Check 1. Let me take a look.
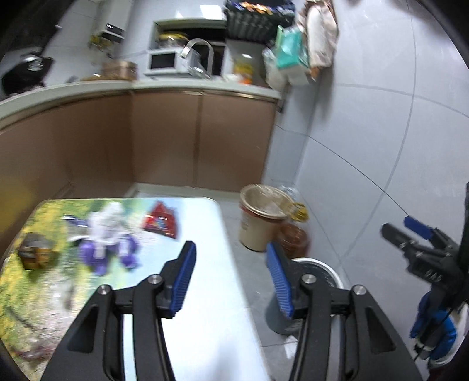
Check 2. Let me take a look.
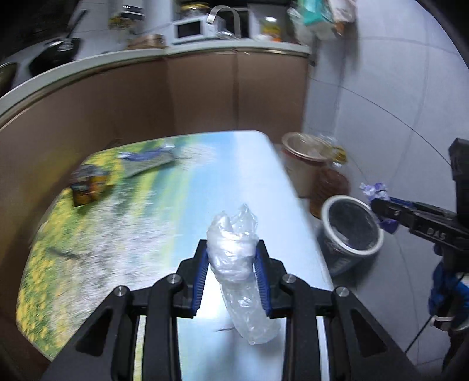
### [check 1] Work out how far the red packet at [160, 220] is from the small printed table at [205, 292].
About 0.171 m.

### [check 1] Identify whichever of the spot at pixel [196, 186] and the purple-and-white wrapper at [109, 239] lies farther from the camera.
The spot at pixel [196, 186].

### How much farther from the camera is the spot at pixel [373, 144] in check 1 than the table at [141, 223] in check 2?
0.147 m.

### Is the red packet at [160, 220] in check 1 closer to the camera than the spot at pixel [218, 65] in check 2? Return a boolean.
True

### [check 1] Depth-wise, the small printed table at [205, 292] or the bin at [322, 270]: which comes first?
The small printed table.

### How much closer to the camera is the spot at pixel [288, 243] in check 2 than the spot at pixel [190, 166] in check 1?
0.898 m.

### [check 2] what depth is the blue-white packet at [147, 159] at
About 0.352 m.

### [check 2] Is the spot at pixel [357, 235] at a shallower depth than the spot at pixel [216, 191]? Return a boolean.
False

